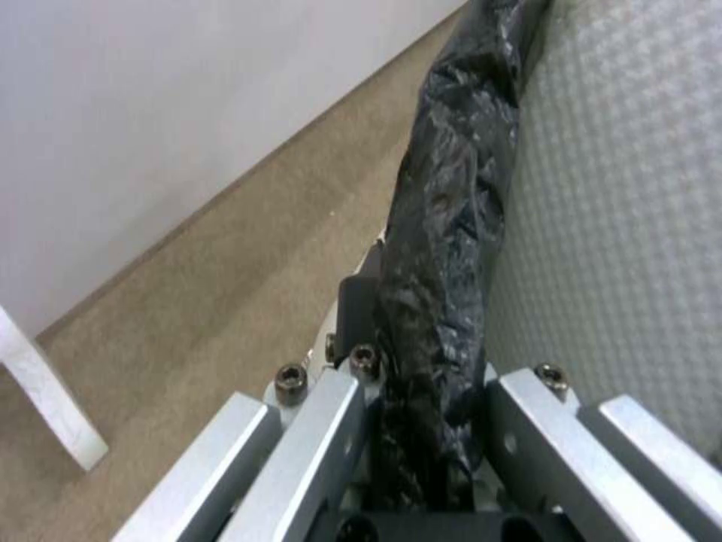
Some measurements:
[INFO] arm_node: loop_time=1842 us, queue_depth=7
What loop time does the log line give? 1842 us
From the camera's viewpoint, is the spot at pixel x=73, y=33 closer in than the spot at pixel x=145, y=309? yes
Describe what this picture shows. A metal gripper is around a long, crumpled piece of shiny black plastic, with a grey textured surface on the right and a tan floor and pale wall on the left.
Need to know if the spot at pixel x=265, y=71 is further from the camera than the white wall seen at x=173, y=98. yes
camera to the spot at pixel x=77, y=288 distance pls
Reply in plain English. Close to 43.6 centimeters.
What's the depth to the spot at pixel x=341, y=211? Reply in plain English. Somewhere near 62.1 centimeters.
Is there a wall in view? Yes, a pale wall is in view at the upper left.
